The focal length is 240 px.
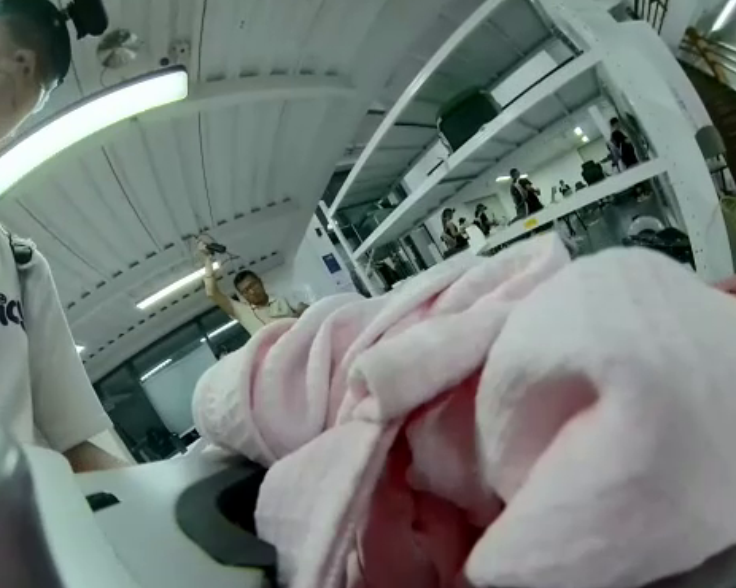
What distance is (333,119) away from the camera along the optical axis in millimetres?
2145

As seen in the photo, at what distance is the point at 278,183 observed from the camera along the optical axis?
110.19 inches

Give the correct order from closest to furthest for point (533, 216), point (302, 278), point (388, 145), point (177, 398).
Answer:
point (533, 216), point (388, 145), point (177, 398), point (302, 278)

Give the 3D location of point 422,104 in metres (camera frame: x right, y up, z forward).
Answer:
(0.257, 1.017, 1.103)

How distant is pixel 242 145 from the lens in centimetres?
190.8

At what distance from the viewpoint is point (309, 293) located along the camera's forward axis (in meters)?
4.639

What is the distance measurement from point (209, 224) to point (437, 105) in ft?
8.813

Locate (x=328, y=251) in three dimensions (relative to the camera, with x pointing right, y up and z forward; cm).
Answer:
(-84.8, 90.2, 514.8)

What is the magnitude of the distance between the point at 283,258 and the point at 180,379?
276.8cm

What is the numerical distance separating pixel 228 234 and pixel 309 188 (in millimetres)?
1180

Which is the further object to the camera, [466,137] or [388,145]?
[388,145]

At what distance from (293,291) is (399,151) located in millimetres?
3515

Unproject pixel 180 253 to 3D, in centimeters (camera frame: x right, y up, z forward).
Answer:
(-219.2, 52.0, 249.5)

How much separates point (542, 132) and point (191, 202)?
9.499 ft

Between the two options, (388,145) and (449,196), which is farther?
(449,196)

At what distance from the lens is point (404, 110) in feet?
3.611

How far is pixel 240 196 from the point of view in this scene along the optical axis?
8.431ft

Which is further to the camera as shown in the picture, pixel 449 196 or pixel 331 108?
pixel 331 108

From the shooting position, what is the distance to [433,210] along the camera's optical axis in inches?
72.75

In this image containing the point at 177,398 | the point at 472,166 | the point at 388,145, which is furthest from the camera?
the point at 177,398

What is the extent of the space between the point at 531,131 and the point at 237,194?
2.745 meters

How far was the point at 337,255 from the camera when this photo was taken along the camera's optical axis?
17.078 feet

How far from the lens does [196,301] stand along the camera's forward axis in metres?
3.640
